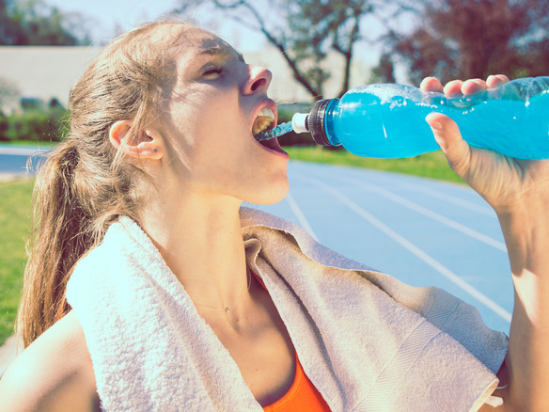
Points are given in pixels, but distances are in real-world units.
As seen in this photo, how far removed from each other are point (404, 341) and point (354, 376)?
163 mm

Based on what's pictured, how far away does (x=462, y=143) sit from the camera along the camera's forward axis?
1239 millimetres

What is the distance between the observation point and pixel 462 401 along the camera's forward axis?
4.66 feet

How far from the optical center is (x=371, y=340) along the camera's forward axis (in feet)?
5.01

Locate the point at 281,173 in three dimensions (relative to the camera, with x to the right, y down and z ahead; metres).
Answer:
(0.02, -0.08, 1.48)

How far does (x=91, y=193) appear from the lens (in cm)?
156

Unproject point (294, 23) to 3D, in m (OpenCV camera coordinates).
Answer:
(0.80, -7.26, 22.95)

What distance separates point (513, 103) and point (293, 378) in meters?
0.84

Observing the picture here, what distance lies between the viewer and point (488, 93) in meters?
1.31

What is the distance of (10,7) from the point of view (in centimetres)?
5471

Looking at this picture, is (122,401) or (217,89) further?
(217,89)

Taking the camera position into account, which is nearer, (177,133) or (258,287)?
(177,133)

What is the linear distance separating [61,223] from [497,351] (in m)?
1.21

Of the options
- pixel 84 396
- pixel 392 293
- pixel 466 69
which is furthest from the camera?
pixel 466 69

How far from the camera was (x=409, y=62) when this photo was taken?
67.9ft

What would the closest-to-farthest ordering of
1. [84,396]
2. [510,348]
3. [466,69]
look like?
[84,396], [510,348], [466,69]

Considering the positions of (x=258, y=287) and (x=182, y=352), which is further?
(x=258, y=287)

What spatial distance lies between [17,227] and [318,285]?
786 centimetres

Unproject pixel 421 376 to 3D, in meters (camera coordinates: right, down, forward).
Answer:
(0.38, 0.44, 1.47)

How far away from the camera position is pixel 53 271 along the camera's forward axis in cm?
154

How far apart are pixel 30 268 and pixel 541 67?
20938 mm

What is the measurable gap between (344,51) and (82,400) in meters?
22.8

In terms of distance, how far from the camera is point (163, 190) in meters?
1.48
